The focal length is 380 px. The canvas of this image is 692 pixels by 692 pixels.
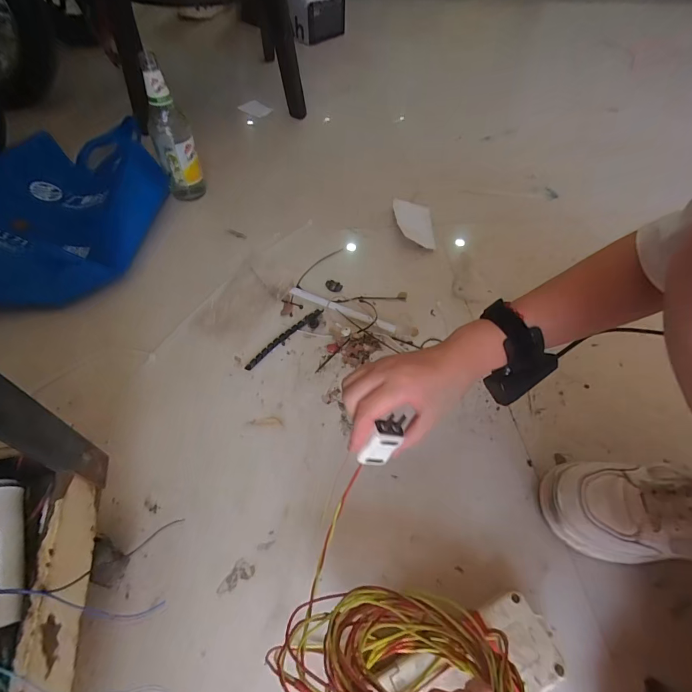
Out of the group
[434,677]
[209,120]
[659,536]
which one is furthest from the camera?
[209,120]

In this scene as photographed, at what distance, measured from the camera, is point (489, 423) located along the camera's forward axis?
526 millimetres

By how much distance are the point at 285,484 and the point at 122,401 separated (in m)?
0.25

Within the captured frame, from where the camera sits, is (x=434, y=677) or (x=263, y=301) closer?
(x=434, y=677)

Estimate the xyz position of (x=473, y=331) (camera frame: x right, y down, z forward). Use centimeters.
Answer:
(12.2, -1.4, 36.8)

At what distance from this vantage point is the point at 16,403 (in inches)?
10.51

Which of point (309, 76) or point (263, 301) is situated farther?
point (309, 76)

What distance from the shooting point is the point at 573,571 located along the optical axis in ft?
1.39

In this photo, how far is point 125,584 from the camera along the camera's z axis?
39.9cm

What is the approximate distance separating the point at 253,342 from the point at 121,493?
0.25 m

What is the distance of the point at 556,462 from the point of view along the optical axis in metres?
0.49

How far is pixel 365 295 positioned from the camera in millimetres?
643

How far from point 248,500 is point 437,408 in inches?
9.98

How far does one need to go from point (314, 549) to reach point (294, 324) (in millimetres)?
320

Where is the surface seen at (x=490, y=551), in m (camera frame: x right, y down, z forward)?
(0.163, 0.233, 0.434)

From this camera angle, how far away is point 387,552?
16.74 inches

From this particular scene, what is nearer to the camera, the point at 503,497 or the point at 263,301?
the point at 503,497

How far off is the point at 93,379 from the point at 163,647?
34.0 centimetres

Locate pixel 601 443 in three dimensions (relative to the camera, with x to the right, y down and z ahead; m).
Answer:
(0.340, 0.129, 0.511)

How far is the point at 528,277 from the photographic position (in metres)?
0.69

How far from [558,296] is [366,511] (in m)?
0.31

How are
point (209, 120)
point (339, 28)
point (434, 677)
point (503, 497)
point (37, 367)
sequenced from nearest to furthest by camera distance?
point (434, 677) < point (503, 497) < point (37, 367) < point (209, 120) < point (339, 28)

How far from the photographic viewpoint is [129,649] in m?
0.37
